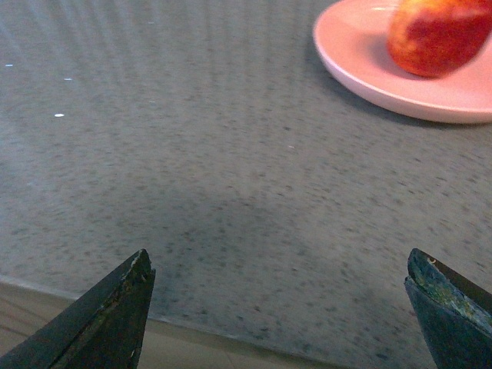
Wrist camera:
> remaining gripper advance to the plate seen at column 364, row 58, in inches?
8.0 in
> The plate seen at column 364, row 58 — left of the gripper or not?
no
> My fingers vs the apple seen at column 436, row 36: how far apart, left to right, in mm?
right: 119 mm
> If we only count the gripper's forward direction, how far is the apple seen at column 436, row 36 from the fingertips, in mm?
150 mm
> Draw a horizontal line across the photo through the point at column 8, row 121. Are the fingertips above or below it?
below
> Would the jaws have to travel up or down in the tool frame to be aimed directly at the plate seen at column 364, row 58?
up
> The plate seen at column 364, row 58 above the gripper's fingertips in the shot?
yes
